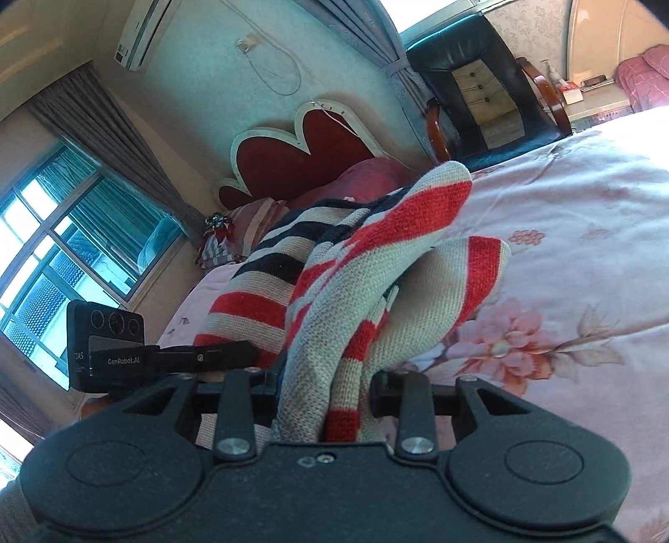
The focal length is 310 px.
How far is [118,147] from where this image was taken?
190.8 centimetres

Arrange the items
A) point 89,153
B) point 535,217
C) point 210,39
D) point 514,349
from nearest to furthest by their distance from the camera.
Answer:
point 514,349, point 535,217, point 210,39, point 89,153

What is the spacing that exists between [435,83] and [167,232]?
7.876ft

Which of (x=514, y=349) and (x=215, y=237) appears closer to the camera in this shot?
(x=514, y=349)

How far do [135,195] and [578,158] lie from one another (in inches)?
104.50

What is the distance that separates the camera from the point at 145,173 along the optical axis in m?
2.07

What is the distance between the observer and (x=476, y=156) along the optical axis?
1062 millimetres

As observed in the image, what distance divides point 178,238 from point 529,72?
2.54m

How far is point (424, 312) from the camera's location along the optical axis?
114mm

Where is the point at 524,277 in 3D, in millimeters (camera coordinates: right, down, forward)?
(182, -8, 246)

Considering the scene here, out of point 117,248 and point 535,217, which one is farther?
point 117,248

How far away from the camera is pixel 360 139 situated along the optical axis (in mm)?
1628

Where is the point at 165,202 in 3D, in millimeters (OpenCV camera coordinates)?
(-1267, -655, 2174)

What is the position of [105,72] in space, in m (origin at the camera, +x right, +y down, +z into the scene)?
(-1.955, -1.881, 1.734)

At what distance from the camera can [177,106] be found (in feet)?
6.23

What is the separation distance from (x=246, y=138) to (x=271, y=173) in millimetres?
307

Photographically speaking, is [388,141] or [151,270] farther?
[151,270]

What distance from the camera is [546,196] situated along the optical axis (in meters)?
0.28

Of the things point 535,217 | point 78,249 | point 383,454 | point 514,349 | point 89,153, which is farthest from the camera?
point 78,249

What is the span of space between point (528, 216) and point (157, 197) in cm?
248.0

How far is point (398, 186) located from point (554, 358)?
1532 millimetres

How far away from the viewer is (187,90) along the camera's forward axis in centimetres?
175.1

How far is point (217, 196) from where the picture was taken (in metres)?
2.48
